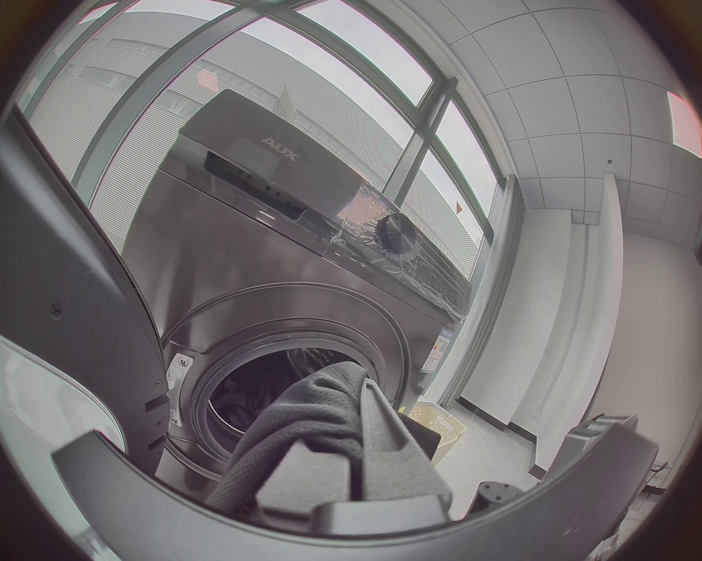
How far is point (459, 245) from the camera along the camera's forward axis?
1.71 meters

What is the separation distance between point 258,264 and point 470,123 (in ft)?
7.61

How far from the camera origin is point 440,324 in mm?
367

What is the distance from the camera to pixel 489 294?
1663 mm

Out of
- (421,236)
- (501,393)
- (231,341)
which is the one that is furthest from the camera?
(501,393)

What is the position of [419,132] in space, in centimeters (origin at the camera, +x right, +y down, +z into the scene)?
(50.7, -109.4, 114.1)

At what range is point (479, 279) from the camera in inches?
72.08

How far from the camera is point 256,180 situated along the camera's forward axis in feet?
0.55

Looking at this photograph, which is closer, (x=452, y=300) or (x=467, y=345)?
(x=452, y=300)

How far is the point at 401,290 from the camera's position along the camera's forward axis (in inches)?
11.43

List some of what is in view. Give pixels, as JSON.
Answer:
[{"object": "cloth", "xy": [307, 431]}]

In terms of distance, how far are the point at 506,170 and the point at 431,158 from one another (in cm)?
147.3

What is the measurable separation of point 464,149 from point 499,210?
90.5cm

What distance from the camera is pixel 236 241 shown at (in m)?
0.18

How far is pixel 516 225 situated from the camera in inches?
72.86

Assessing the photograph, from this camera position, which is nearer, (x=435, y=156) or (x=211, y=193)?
(x=211, y=193)

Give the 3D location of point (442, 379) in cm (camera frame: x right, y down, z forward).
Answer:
(90.5, 99.9, 163.9)

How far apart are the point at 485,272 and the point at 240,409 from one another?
2.21 meters
